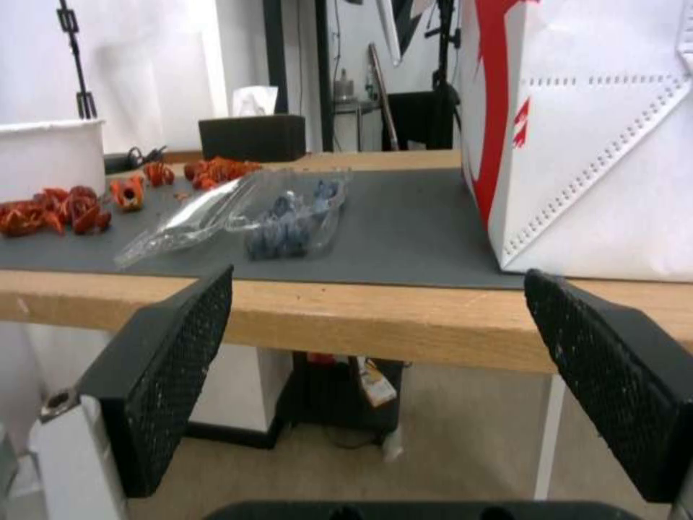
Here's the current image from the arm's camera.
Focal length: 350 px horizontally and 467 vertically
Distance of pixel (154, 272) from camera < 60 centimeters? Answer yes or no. yes
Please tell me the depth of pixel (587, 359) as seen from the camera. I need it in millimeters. roughly 89 millimeters
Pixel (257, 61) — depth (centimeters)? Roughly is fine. roughly 104 centimeters
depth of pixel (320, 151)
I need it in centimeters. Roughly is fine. roughly 151 centimeters
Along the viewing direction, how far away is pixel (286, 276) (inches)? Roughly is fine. roughly 11 inches
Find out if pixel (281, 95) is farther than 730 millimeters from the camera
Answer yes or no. yes
